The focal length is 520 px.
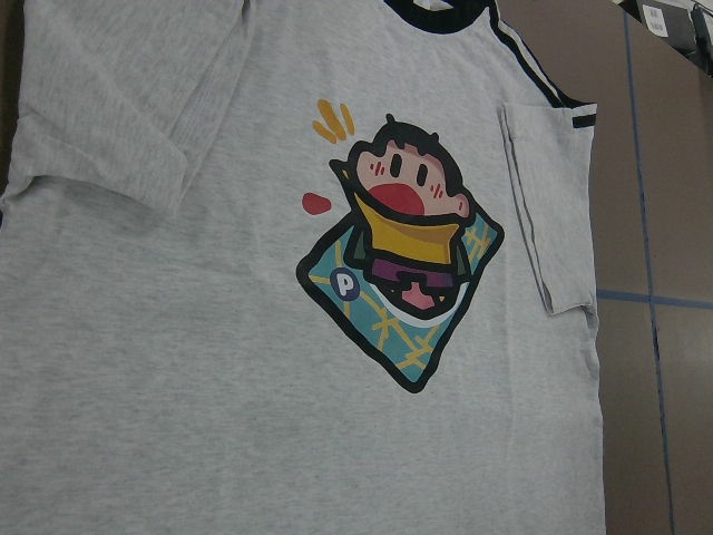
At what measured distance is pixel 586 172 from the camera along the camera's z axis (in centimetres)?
56.7

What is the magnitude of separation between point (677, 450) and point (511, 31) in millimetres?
535

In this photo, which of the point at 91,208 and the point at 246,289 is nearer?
the point at 91,208

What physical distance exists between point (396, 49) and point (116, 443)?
1.156ft

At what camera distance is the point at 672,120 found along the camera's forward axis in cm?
75.9

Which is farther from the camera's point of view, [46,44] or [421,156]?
[421,156]

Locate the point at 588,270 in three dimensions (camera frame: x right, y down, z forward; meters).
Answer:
(0.247, 0.000, 0.553)

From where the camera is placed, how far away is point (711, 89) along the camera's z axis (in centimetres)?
88.3

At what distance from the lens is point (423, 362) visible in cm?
40.1

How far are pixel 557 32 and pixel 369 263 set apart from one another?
40.6cm

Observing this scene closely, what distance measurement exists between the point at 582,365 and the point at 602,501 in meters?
0.137

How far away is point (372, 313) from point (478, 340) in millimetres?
117

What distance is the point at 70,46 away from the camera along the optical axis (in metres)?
0.276

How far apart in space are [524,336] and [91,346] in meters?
0.362

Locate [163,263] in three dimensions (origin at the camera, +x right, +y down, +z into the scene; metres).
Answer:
(-0.109, -0.004, 0.292)

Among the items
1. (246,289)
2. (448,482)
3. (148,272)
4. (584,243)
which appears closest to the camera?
(148,272)

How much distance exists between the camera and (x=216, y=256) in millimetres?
312

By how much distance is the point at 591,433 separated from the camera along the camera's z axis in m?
0.525

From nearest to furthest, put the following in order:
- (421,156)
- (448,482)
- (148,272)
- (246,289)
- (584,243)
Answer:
(148,272)
(246,289)
(448,482)
(421,156)
(584,243)

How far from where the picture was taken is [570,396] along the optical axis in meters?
0.512

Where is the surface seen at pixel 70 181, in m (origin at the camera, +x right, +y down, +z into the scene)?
(-0.150, -0.047, 0.270)

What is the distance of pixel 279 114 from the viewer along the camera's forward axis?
352mm

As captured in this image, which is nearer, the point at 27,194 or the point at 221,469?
the point at 27,194
